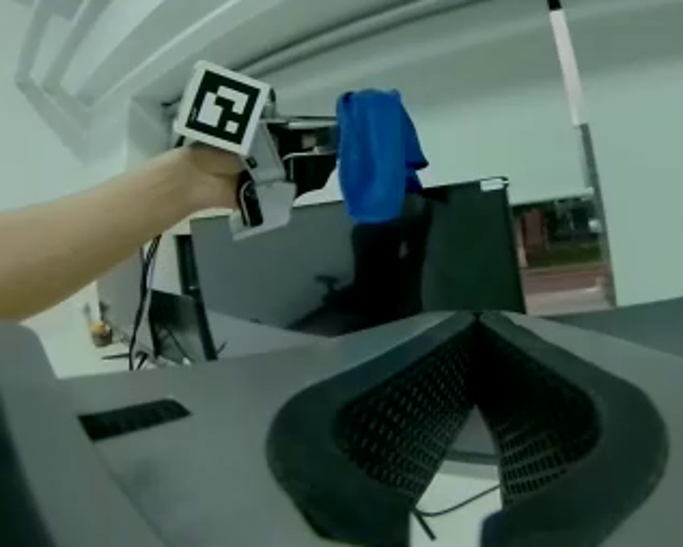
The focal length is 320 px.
I'm checking: the cloth further than 13 centimetres from the camera? Return a boolean.
Answer: True
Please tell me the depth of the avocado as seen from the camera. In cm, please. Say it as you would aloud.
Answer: Not in view
